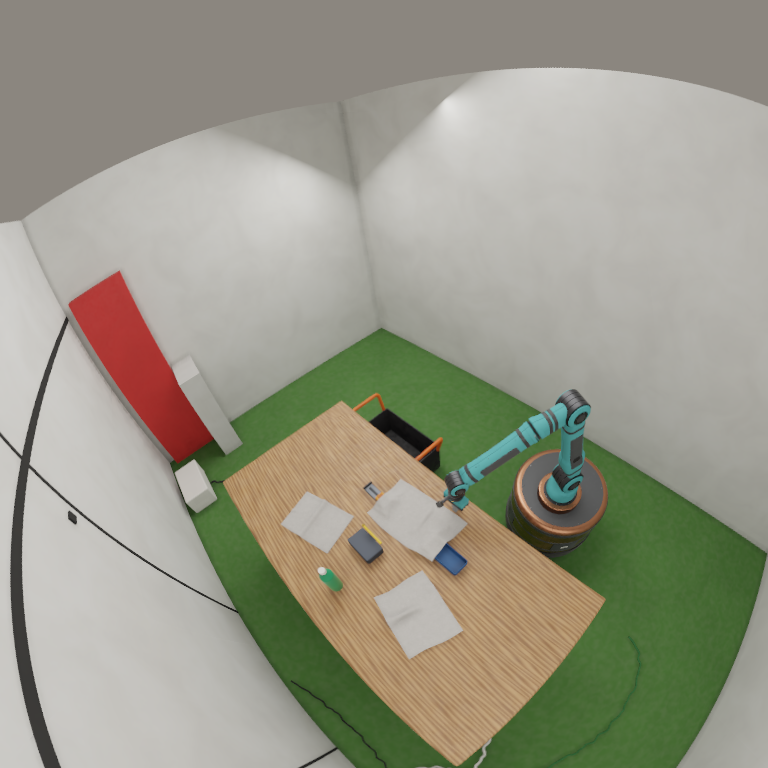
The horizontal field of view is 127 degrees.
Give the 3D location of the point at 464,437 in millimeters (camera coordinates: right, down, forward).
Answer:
(642, 427, 2697)

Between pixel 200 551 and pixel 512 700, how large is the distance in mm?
2186

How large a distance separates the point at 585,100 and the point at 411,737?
348.5 cm

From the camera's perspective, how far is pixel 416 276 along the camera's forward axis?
308.3 cm

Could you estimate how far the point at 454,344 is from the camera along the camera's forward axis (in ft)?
10.51

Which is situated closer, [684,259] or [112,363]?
[684,259]

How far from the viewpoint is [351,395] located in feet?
10.69

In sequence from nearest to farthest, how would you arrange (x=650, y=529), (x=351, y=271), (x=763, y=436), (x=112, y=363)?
1. (x=763, y=436)
2. (x=650, y=529)
3. (x=112, y=363)
4. (x=351, y=271)

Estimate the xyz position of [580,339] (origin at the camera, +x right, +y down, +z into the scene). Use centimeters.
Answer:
(133.7, -30.3, 209.0)

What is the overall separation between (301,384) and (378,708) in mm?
2924

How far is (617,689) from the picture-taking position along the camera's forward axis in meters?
1.09

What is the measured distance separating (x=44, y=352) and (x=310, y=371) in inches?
103.50

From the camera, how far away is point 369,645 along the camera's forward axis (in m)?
1.07

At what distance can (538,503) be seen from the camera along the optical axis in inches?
67.64

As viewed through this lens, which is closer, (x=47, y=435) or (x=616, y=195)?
(x=47, y=435)

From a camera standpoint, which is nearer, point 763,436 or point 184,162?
point 763,436

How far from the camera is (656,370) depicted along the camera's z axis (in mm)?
1706

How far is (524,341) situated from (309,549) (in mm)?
2087

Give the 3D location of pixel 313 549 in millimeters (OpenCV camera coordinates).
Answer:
(-318, 746, 1423)

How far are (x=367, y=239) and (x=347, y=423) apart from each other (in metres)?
2.16

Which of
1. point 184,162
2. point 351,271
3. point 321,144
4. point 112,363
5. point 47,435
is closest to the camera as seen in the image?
point 47,435

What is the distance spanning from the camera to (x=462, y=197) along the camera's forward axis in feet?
7.20

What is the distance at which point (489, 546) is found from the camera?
51.96 inches
